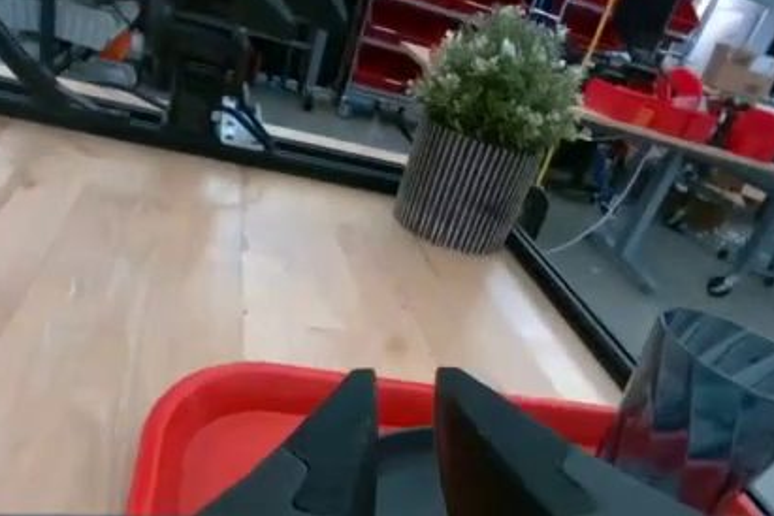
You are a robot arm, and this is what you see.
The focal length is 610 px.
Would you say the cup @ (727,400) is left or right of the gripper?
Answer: I'd say right.
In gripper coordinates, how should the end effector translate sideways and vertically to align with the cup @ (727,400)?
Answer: It's 17.2 centimeters right and 9.6 centimeters down in the gripper's frame.
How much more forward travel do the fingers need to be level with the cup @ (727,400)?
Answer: About 15.4 centimeters, forward only.
